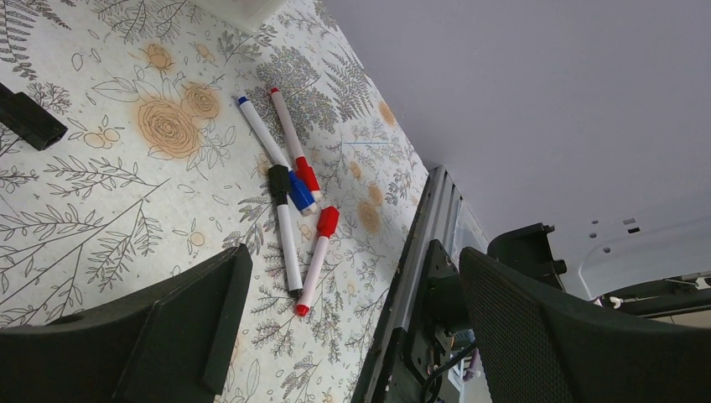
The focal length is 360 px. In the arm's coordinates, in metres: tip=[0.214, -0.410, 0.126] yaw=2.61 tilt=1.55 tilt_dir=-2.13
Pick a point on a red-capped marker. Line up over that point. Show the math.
Red-capped marker: pixel (327, 226)
Going straight down, the gripper lands at: (198, 314)
Gap right in the picture ≈ 0.087 m
Gap up in the picture ≈ 0.102 m
Picture right, in the arm's axes = (cos(yaw), sin(yaw)) = (cos(2.61), sin(2.61)) = (-0.862, 0.507)
Picture up, in the arm's axes = (-sin(yaw), cos(yaw)) = (-0.507, -0.862)
Move = gap right * picture right + gap up * picture up = 0.087 * (-0.862, 0.507) + 0.102 * (-0.507, -0.862) = (-0.127, -0.044) m
New position = tip + move = (0.214, -0.410) + (-0.127, -0.044) = (0.087, -0.454) m
Distance to move = sqrt((-0.127)^2 + (-0.044)^2) = 0.134 m
Lined up to begin with (within 0.02 m)? 0.134 >= 0.02, so no
